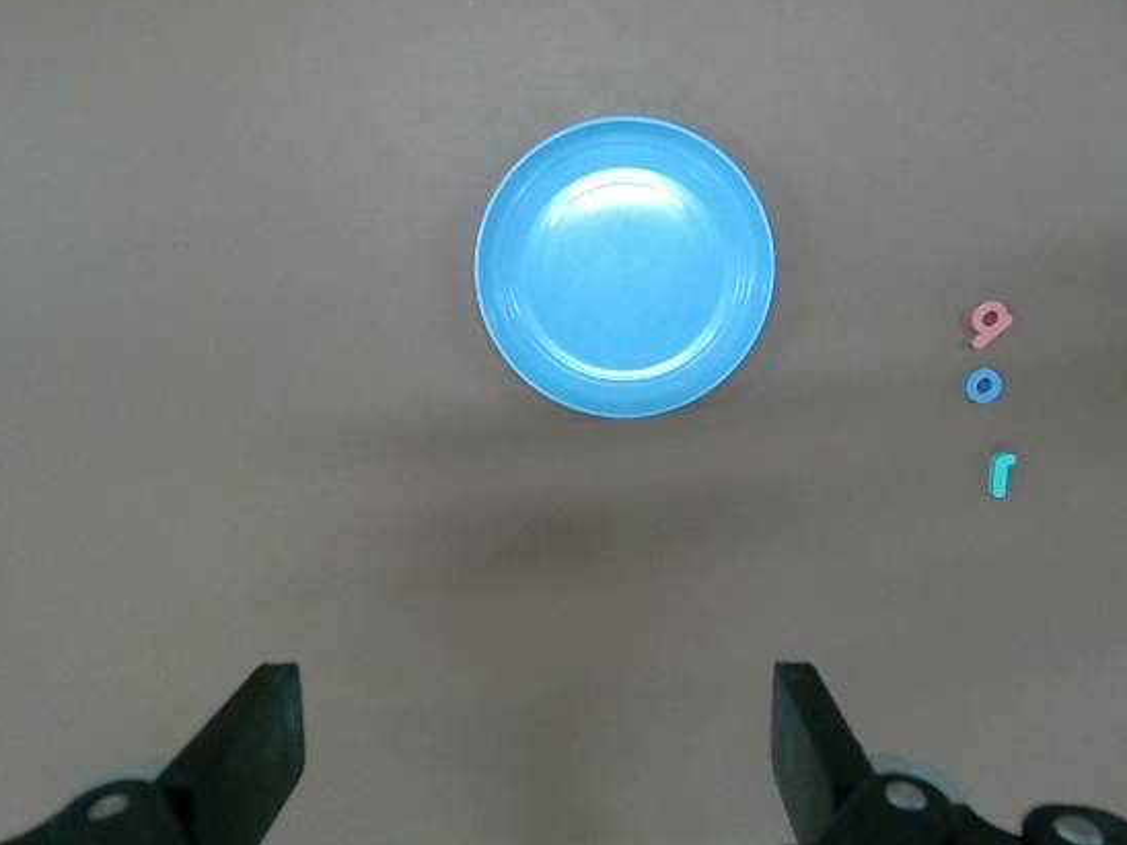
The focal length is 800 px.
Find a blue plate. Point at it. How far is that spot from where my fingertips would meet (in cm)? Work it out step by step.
Where the fingertips would meet: pixel (540, 680), depth ≈ 16.4 cm
Blue plate: pixel (622, 251), depth ≈ 54.3 cm
Ahead = object depth − fingertip depth = 54.3 − 16.4 = 37.9 cm
Right of the fingertips ≈ 3.2 cm
Down from the fingertips ≈ -14.9 cm
Distance = √(ahead² + right² + down²) = √(37.9² + 3.2² + (-14.9)²) = 40.8 cm
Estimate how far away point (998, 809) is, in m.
0.626
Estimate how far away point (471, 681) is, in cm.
60.4
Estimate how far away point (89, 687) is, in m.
0.605
